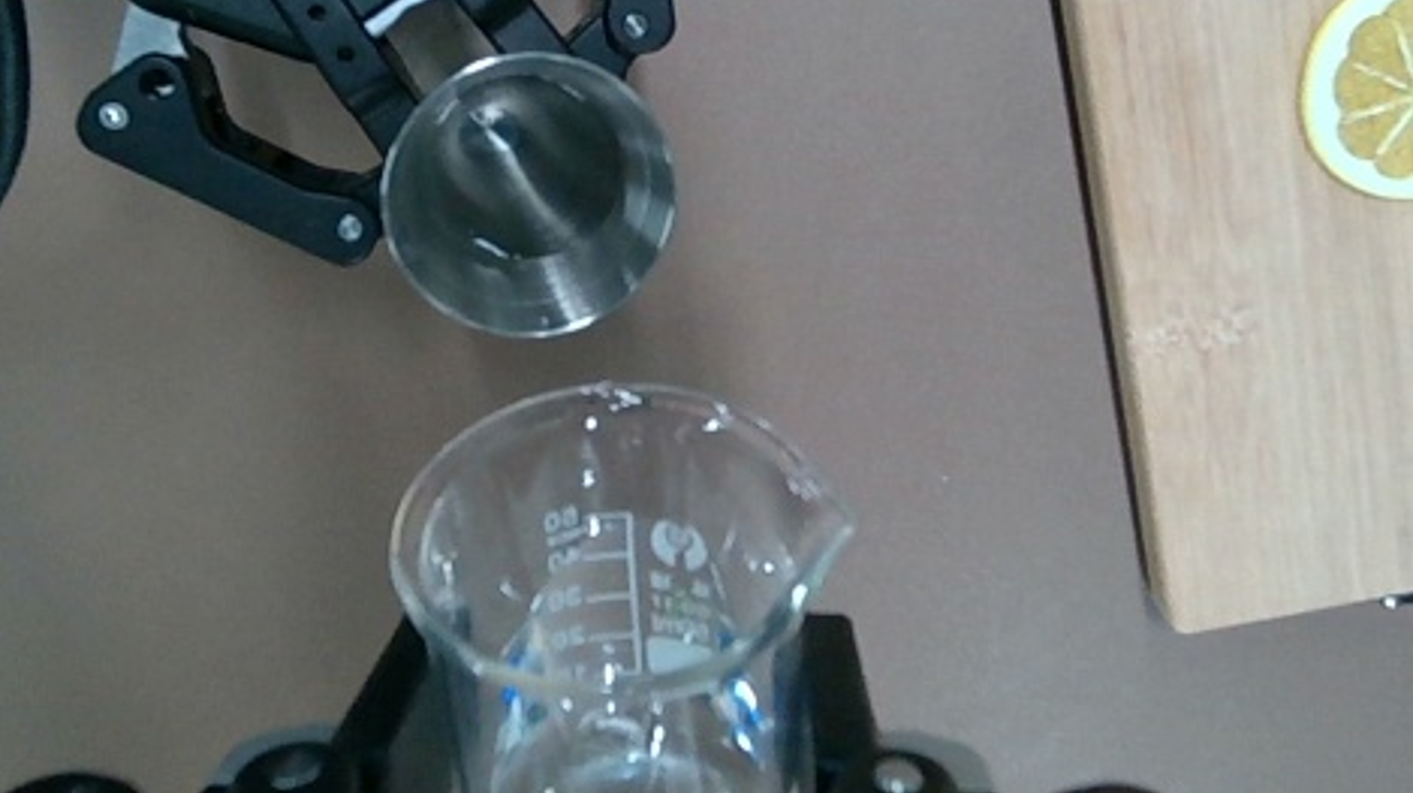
Q: Tell me which of the wooden cutting board and the small shiny metal cup is more distant from the lens.
A: The wooden cutting board
Q: how wide the small shiny metal cup is?
A: 43 millimeters
